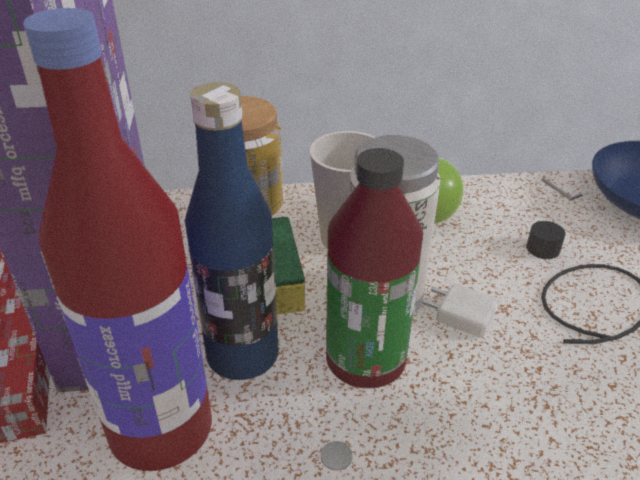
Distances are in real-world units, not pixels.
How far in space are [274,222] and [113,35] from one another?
212 millimetres

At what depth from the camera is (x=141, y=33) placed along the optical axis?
2.977ft

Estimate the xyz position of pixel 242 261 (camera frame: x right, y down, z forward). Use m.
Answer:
(-0.052, 0.014, 0.434)

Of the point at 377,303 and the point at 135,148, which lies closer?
the point at 377,303

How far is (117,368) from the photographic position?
378 millimetres

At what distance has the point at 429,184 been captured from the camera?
0.478 m

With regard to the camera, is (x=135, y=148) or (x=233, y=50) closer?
(x=135, y=148)

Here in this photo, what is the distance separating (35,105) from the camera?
1.150 ft

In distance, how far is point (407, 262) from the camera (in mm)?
431

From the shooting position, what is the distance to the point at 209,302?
0.461m

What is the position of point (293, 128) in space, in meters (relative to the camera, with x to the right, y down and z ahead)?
(-0.042, -0.177, 1.023)

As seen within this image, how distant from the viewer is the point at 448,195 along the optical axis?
24.69 inches

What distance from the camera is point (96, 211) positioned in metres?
0.322

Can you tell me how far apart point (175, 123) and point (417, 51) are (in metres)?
0.385

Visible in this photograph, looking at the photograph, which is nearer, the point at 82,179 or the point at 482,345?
the point at 82,179

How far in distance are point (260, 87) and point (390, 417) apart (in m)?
0.629

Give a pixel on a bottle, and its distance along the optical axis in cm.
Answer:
(372, 275), 42.9 cm

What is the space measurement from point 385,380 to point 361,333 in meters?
0.059
